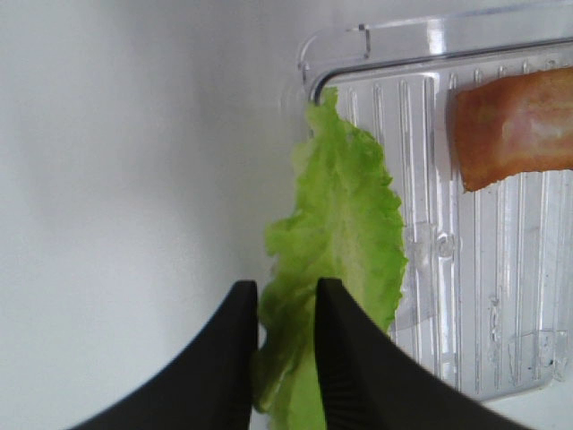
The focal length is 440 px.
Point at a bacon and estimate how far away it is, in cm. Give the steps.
Position in the image: (514, 121)
Endpoints: (507, 77), (528, 170)
Size in the image = sqrt((528 - 507)^2 + (170 - 77)^2) = 95 px
Actual size: about 4.2 cm
Depth = focal length * actual size / size in the image = 440 * 4.2 / 95 = 19.5 cm
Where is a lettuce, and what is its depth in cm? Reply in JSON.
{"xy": [329, 215], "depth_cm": 12.1}
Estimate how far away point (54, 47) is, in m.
0.16
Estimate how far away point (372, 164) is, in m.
0.18
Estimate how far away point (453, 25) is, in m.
0.18
